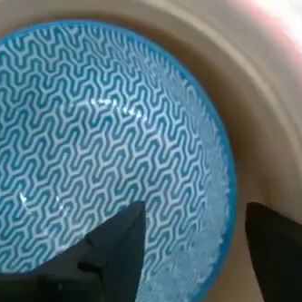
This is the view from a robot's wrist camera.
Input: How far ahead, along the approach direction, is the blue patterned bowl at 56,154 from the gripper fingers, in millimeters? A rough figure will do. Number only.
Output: 12
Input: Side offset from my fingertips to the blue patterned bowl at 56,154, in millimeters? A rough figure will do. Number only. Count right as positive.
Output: -53
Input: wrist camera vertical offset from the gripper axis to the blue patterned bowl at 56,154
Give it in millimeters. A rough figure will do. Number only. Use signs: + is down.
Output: -19
